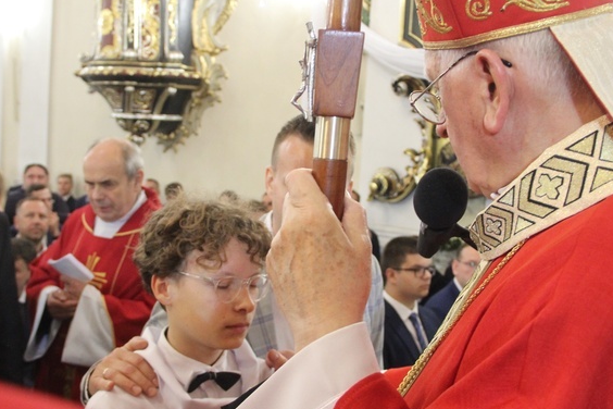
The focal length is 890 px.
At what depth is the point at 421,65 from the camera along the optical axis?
6647 mm

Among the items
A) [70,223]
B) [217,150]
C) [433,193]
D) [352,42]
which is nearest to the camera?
[352,42]

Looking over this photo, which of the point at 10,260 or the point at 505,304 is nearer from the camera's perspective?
the point at 505,304

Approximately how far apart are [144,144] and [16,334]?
641cm

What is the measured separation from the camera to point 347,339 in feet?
4.62

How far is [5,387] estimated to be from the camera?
448 millimetres

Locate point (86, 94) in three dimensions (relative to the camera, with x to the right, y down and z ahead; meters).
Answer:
(-2.64, -1.32, 10.70)

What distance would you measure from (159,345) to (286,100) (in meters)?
6.64

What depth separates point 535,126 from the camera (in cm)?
141

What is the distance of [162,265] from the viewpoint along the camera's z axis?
2226 mm

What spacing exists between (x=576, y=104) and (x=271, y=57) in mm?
7476

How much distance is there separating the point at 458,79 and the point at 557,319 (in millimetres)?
489

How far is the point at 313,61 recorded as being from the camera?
151cm

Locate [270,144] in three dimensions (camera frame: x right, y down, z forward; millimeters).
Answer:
(-361, -598, 8821)

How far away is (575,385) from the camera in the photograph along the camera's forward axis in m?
1.12

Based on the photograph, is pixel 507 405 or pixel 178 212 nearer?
pixel 507 405

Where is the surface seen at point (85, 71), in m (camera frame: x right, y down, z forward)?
(-2.20, -1.32, 8.89)

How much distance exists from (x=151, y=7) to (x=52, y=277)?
4765 mm

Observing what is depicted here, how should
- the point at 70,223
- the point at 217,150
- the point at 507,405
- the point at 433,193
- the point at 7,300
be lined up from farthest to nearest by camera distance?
the point at 217,150 > the point at 70,223 > the point at 7,300 > the point at 433,193 > the point at 507,405

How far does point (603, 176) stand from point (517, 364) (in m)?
0.34

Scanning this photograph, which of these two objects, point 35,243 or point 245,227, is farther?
point 35,243

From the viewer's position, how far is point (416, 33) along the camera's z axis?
6.90 metres

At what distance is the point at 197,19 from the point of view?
875 cm
